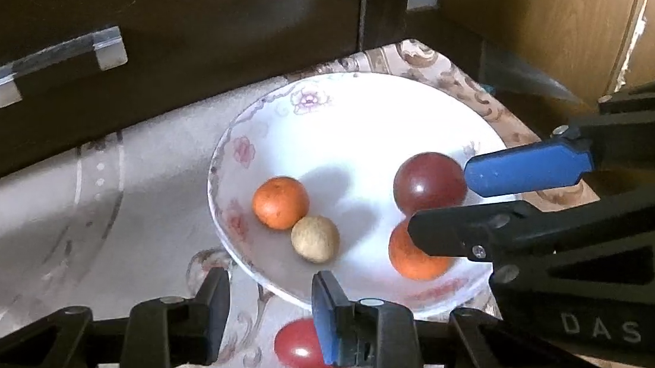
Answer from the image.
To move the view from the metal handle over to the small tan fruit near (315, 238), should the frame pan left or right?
right
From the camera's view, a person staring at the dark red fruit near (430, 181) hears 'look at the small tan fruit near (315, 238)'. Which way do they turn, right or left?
left
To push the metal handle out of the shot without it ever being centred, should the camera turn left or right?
right
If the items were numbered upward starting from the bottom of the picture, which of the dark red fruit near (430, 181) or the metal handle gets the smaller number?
the dark red fruit
